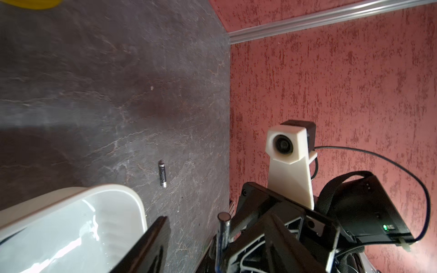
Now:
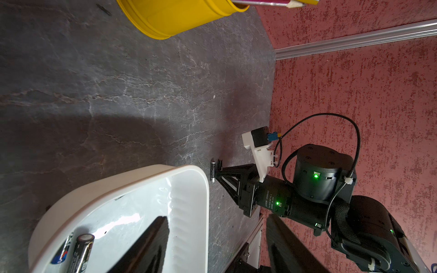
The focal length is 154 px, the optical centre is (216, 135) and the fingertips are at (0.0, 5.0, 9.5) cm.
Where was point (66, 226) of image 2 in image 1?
out of view
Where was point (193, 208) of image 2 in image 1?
[127, 231]
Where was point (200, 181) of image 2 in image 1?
[128, 200]
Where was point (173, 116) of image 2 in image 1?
[84, 119]
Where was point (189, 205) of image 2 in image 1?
[122, 228]
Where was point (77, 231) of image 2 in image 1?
out of view
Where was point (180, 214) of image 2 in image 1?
[114, 240]
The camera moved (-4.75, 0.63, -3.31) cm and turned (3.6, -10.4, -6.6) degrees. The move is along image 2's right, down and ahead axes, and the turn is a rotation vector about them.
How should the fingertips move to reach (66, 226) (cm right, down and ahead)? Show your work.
Same point in image 1: out of view, so can't triangulate
Estimated depth ≈ 8.9 cm
Right of the camera ≈ -8.8 cm
Down from the camera ≈ 4.9 cm
From the fingertips = (right, down, depth) − fingertips = (-8.8, 4.9, 8.9) − (0.0, 5.0, 9.5) = (-8.8, -0.1, -0.6) cm
If I closed now, would that point be between the fingertips? no
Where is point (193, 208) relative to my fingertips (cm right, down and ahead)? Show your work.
Same point in image 1: (127, 231)
Lens distortion: small
With the camera's turn undone = (127, 231) rotated by (-3.6, 10.4, 6.6) degrees = (148, 227)
Shift in x = 148 − 193 = -45 px
Pixels from centre = 148 − 216 = -68 px
Depth = (focal length × move right − pixels from centre × move ahead) ÷ shift = (154 × (-4.75) − (-68) × (-3.31)) ÷ (-45) = (-731.5 − 225.08) ÷ (-45) = -956.58 ÷ (-45) = 21.3 cm
Right of the camera ≈ -3.2 cm
Down from the camera ≈ 9.5 cm
From the fingertips = (right, down, depth) − fingertips = (-3.2, 9.5, 21.3) − (0.0, 5.0, 9.5) = (-3.2, 4.5, 11.8) cm
If I closed now, would that point be between the fingertips? no
